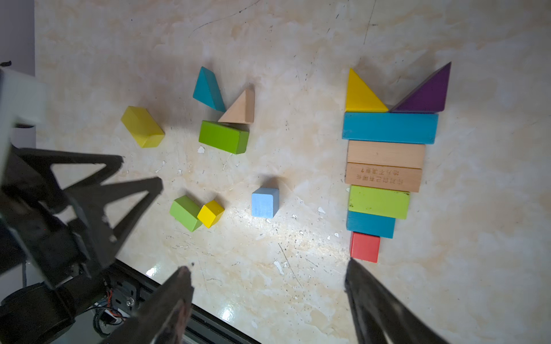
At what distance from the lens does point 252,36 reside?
0.26 metres

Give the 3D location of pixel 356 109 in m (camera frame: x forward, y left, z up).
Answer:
(0.208, -0.093, 0.057)

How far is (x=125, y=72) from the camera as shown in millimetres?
335

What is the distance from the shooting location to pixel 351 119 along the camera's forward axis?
22.3 cm

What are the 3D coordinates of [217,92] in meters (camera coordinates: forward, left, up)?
(0.275, 0.075, 0.098)

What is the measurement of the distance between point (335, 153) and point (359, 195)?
0.183 ft

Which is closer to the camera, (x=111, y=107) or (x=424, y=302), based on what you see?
(x=424, y=302)

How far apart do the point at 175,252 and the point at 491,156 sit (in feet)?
1.49

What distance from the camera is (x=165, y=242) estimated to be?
0.35m

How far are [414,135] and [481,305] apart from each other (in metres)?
0.20

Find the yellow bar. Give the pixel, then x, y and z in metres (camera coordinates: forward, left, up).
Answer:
(142, 126), at (0.300, 0.198, 0.058)

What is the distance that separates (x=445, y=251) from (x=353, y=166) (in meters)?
0.14

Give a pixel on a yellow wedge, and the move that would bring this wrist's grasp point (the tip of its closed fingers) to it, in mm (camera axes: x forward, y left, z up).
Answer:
(362, 96), offset (109, -97, 120)

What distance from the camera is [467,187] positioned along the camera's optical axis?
0.21m

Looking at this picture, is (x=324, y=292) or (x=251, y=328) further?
(x=251, y=328)

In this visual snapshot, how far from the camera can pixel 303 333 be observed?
11.35 inches

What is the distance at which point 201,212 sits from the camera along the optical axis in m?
0.29

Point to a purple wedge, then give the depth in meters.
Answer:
[426, 95], 0.187 meters

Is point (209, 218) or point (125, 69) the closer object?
point (209, 218)

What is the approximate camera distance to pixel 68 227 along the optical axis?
0.16m
